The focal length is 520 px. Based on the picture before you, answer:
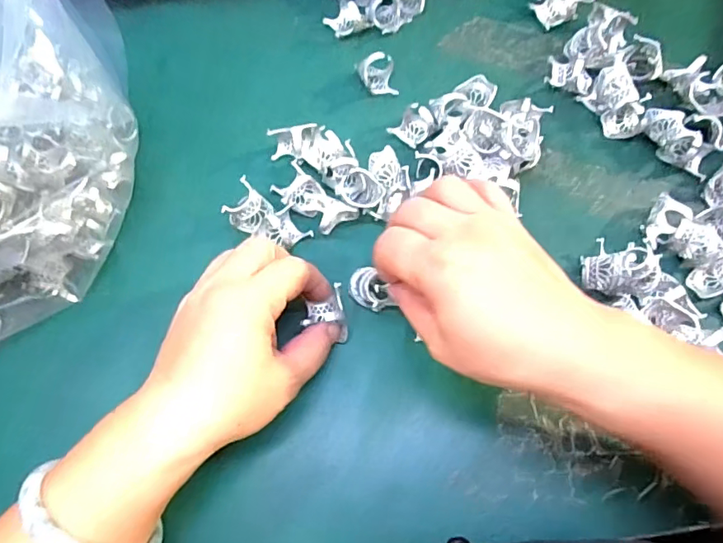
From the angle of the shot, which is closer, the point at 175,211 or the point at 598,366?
the point at 598,366

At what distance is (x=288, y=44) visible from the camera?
0.408 metres

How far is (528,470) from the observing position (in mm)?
284

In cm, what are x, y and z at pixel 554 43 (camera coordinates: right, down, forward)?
(14.7, -17.4, 39.4)

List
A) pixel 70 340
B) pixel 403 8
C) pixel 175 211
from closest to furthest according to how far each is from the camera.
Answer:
pixel 70 340
pixel 175 211
pixel 403 8

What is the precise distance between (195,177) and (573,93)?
0.905 ft

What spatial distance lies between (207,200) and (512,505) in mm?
267

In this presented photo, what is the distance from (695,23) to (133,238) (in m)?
0.447

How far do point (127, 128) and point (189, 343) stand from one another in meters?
0.188

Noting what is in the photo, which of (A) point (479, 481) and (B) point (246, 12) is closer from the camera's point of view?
(A) point (479, 481)

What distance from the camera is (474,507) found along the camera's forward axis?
0.908ft

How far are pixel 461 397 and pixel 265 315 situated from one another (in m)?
0.125

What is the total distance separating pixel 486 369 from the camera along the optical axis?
0.756 feet

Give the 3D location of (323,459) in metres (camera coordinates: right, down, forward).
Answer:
(-0.021, 0.104, 0.285)

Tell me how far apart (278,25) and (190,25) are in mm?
71

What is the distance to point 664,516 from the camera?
27.6cm

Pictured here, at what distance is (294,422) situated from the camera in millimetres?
290

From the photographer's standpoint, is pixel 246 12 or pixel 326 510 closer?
pixel 326 510

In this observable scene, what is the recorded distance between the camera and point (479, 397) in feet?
0.982

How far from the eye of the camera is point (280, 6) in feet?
1.380

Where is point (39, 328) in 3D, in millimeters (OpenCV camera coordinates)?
(-199, 35, 319)

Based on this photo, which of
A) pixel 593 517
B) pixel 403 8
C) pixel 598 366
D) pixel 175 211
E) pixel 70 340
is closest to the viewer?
pixel 598 366

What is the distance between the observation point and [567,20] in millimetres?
396
